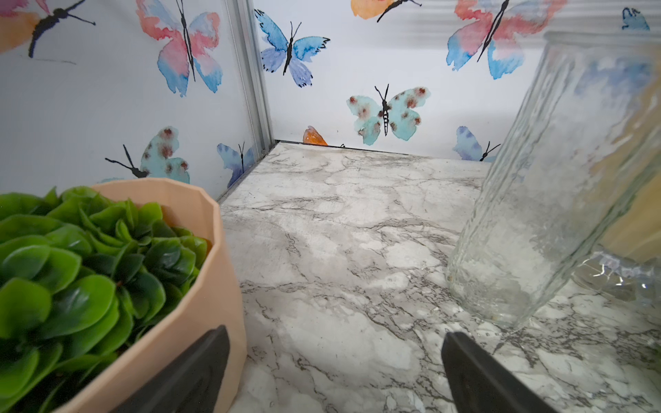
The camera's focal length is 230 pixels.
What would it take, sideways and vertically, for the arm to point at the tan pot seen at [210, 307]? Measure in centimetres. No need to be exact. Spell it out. six centimetres to the left / zero centimetres up
